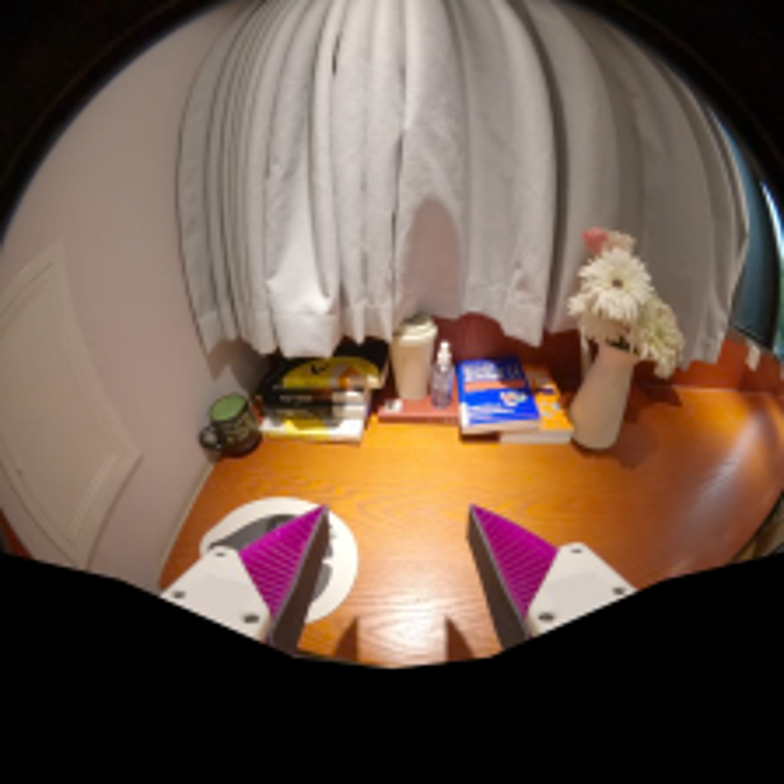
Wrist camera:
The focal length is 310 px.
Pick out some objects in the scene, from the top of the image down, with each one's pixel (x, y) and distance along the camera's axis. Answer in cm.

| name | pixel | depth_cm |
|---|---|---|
| pink flower | [596, 239] | 33.5 |
| white daisy flower | [614, 285] | 31.7 |
| white travel cup | [414, 341] | 53.1 |
| black yellow book | [355, 365] | 61.8 |
| clear spray bottle | [442, 379] | 55.7 |
| blue book | [495, 393] | 57.6 |
| white flower vase | [596, 411] | 46.9 |
| orange book | [554, 425] | 51.4 |
| green mug | [232, 428] | 50.8 |
| round white placemat | [341, 561] | 38.0 |

